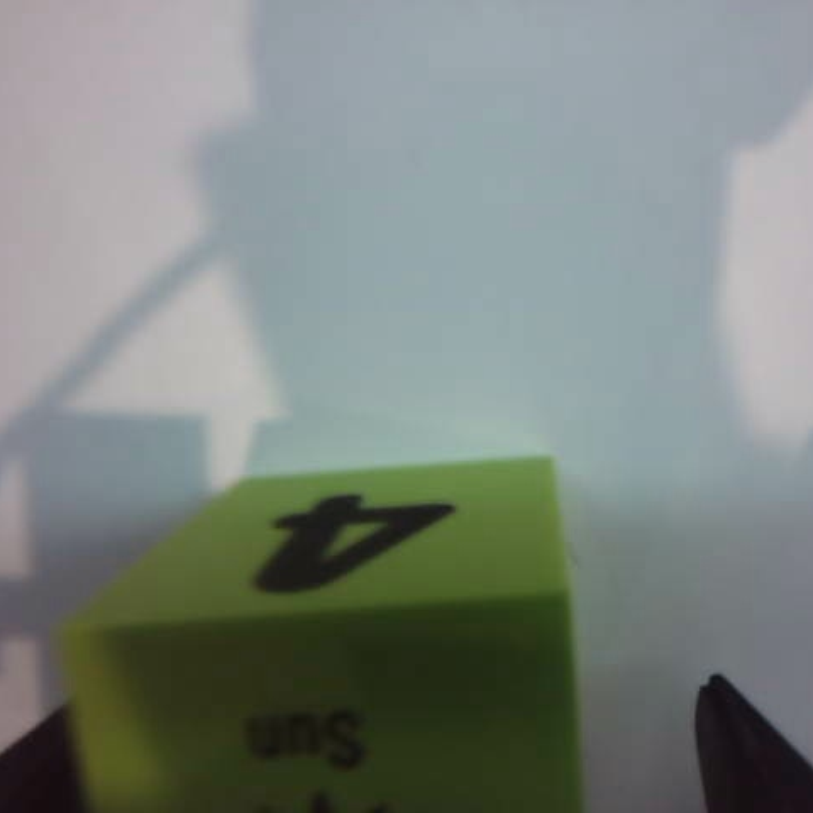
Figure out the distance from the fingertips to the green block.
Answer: 28 mm
